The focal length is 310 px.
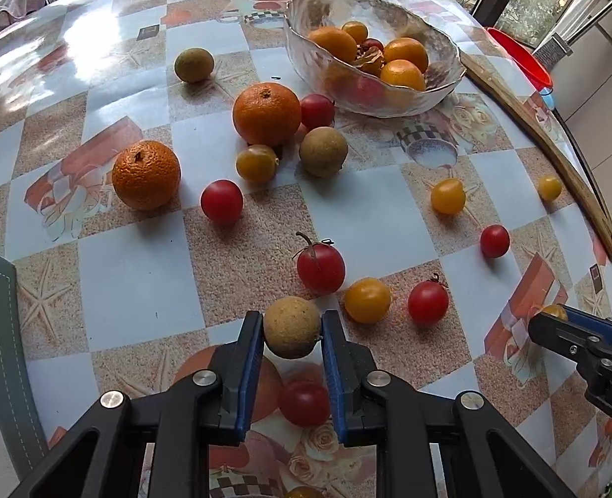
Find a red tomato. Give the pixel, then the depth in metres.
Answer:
(303, 402), 0.118 metres

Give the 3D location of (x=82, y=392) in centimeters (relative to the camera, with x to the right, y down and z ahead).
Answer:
(-11.4, 7.5, 11.5)

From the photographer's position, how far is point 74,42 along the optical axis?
0.187m

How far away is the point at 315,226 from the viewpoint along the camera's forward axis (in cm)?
16.2

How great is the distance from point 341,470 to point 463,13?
1.658 ft

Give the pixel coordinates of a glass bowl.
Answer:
[315,13]

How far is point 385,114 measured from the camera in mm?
173

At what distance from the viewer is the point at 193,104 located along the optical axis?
17.6 centimetres

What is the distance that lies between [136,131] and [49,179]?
0.069 m

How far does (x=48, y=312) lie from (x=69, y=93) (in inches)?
6.79

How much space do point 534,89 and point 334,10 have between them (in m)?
0.259

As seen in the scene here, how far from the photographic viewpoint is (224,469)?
4.57 inches

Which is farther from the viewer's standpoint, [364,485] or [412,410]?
[364,485]

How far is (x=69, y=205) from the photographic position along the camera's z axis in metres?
0.143

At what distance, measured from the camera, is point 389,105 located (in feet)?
0.528

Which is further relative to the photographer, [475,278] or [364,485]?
[475,278]

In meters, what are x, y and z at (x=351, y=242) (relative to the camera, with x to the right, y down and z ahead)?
(0.024, -0.003, 0.162)

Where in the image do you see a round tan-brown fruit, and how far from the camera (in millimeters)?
[292,327], 107 millimeters

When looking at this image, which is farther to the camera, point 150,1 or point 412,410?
point 150,1

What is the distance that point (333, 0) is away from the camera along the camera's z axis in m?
0.184
